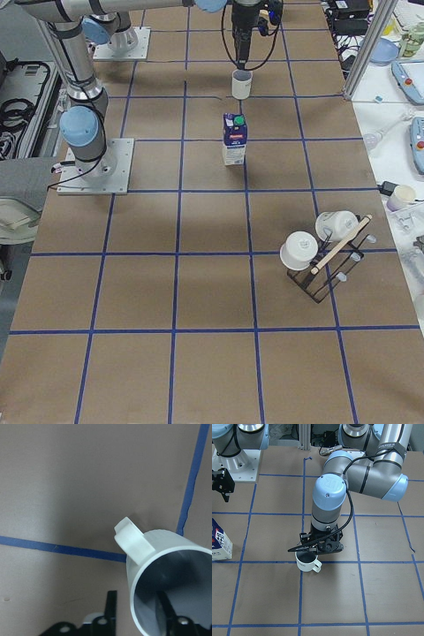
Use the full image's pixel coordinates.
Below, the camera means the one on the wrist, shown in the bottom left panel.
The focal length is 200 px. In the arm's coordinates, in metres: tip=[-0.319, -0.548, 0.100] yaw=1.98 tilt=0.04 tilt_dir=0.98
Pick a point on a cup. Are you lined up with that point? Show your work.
Cup: at (185, 556)
Going straight down, the gripper lands at: (135, 604)
Gap right in the picture ~ 0.068 m
Gap up in the picture ~ 0.014 m
Picture right, in the arm's axes = (cos(yaw), sin(yaw)) = (cos(1.98), sin(1.98)) = (-0.398, 0.917)
Picture up, in the arm's axes = (-sin(yaw), cos(yaw)) = (-0.917, -0.398)
Move = gap right * picture right + gap up * picture up = 0.068 * (-0.398, 0.917) + 0.014 * (-0.917, -0.398) = (-0.040, 0.057) m
Target = tip + move = (-0.319, -0.548) + (-0.040, 0.057) = (-0.359, -0.491) m
Length of the move = sqrt((-0.040)**2 + 0.057**2) = 0.070 m
Lined up (within 0.02 m)? 0.070 >= 0.02, so no
